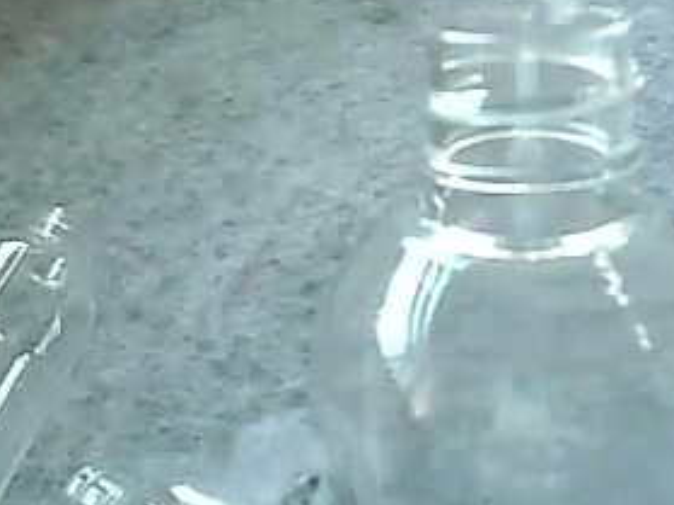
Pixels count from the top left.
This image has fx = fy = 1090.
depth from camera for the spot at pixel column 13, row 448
10.9 in

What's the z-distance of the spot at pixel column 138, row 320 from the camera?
12.1 in

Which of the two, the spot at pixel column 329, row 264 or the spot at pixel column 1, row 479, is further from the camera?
the spot at pixel column 329, row 264

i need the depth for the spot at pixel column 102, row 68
16.7 in

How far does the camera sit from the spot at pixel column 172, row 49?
16.9 in

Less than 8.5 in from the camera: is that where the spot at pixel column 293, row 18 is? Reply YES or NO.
NO

